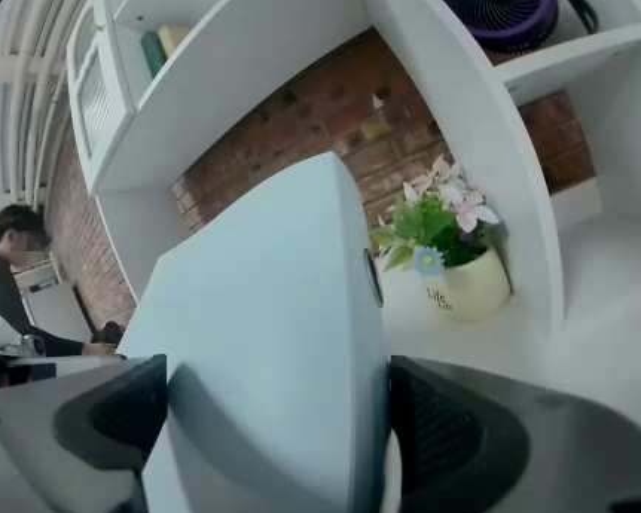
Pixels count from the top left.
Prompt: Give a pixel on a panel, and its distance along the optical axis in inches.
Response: 272,326, 3 inches

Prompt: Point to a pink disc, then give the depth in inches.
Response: No pink disc in view, so I can't say.

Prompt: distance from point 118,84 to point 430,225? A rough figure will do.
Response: They're about 22 inches apart.

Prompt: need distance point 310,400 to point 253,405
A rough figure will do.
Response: Somewhere around 1 inch.

